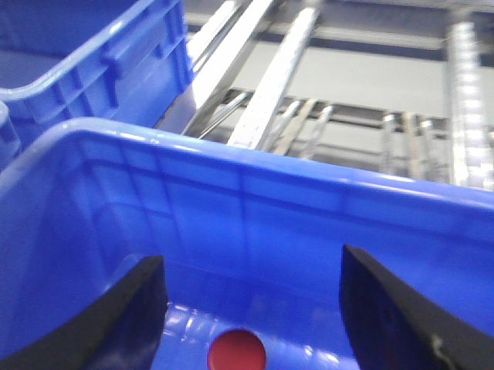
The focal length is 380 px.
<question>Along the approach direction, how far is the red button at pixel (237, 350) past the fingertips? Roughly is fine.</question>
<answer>0.09m.</answer>
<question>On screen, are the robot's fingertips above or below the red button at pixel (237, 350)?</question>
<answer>Above.</answer>
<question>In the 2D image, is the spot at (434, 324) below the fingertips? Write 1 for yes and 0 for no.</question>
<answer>1.</answer>
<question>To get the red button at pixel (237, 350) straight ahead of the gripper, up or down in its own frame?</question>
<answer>Down.</answer>
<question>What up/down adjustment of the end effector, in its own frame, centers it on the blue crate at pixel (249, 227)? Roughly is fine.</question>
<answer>Down by 0.06m.</answer>
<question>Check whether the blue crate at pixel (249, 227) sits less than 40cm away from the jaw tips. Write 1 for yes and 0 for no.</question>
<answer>1</answer>
